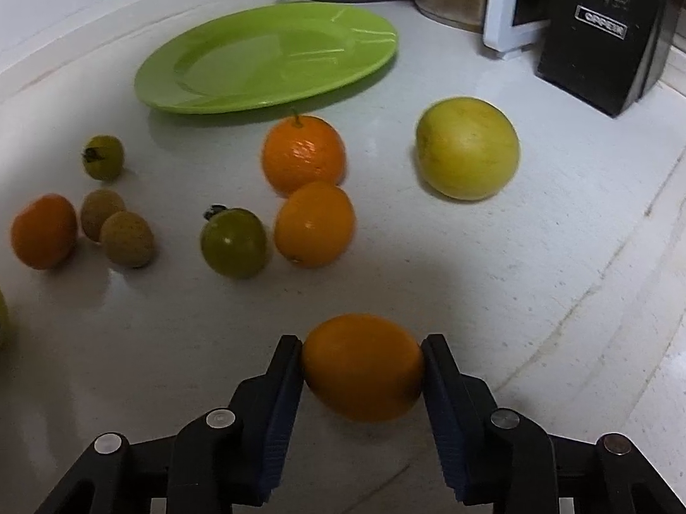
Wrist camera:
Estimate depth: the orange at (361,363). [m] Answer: Its depth is about 0.101 m.
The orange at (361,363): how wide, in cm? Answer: 3.4 cm
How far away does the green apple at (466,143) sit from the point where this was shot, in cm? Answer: Around 15.7 cm.
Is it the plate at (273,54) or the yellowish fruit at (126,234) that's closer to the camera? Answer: The yellowish fruit is in front.
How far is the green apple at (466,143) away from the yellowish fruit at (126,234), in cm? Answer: Just about 15.4 cm.
